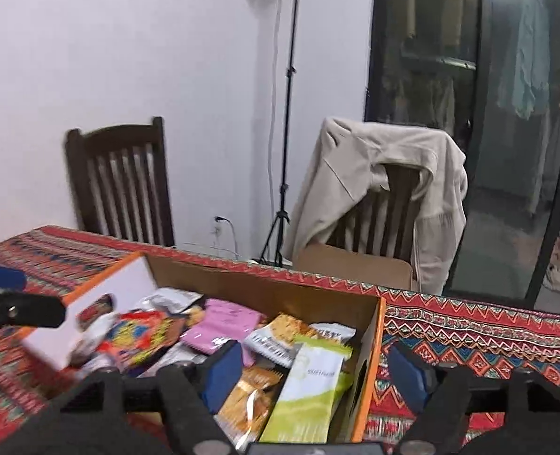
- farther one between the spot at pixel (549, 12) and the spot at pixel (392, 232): spot at pixel (549, 12)
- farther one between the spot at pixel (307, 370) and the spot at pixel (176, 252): spot at pixel (176, 252)
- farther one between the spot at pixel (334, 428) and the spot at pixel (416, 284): spot at pixel (416, 284)
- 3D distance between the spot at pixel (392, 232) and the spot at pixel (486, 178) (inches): 51
